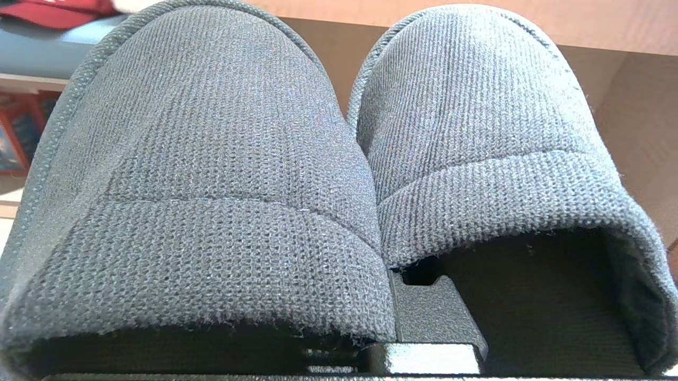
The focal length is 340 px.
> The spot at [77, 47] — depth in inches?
around 27.5 in
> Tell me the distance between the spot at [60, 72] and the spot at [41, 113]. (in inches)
around 15.6 in
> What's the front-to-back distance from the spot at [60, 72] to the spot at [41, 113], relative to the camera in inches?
around 10.8 in
